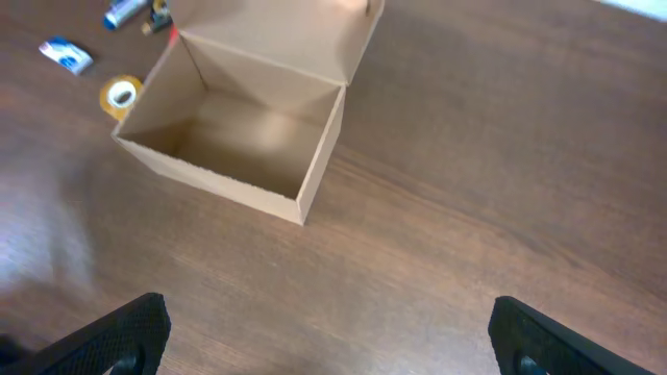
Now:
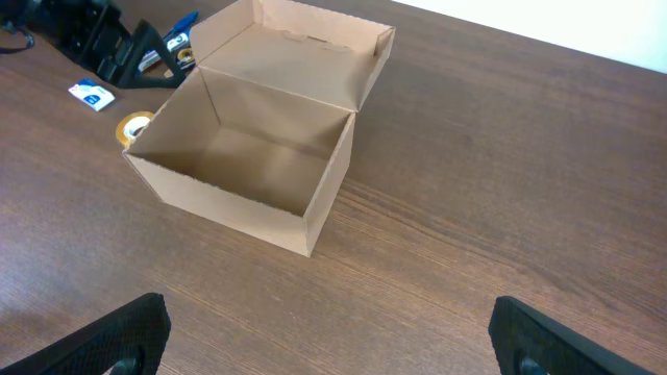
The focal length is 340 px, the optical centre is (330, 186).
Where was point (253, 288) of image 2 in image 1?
[252, 255]
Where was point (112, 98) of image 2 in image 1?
[89, 60]
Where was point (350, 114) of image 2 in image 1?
[341, 87]
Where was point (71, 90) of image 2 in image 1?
[42, 49]
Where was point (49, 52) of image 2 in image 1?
[8, 2]
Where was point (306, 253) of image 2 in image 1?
[300, 222]
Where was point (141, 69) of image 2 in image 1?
[114, 22]
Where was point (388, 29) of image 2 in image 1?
out of view
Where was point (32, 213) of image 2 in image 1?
[29, 187]
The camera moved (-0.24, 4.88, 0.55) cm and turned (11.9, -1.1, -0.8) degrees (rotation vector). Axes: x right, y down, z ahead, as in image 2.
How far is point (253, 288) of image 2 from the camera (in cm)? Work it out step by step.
Same point in image 1: (252, 255)
Lens distortion: small
Corrected for the turn = (252, 255) rotated by (-11.9, 1.1, 0.8) degrees = (252, 331)
Shift in y = 331 - 288 = 43 px
Pixels from centre = 331 - 186 = 145 px
Depth = (focal length * move down - pixels from centre * move ahead) / shift = (340 * 4.88 - 145 * 0.55) / 43 = (1659.2 - 79.75) / 43 = 1579.45 / 43 = 36.7 cm
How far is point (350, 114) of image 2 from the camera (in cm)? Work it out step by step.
Same point in image 1: (341, 87)
Lens distortion: small
Corrected for the turn = (341, 87) rotated by (-11.9, 1.1, 0.8) degrees = (348, 160)
Shift in y = 160 - 114 = 46 px
Pixels from centre = 160 - 186 = -26 px
Depth = (focal length * move down - pixels from centre * move ahead) / shift = (340 * 4.88 - (-26) * 0.55) / 46 = (1659.2 - (-14.3)) / 46 = 1673.5 / 46 = 36.4 cm
